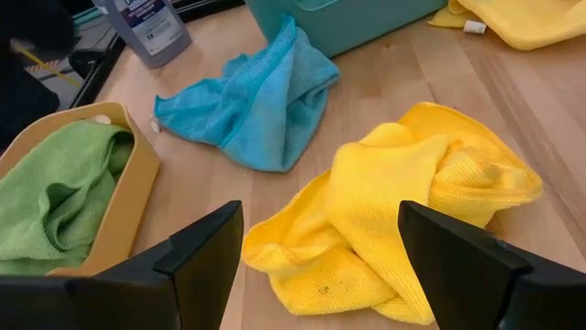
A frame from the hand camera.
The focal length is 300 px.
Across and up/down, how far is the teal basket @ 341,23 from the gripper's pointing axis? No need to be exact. 4 cm right / 10 cm up.
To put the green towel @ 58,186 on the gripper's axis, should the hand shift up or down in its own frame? Down.
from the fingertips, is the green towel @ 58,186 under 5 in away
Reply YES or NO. NO.
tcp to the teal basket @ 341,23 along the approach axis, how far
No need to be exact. 28 cm.
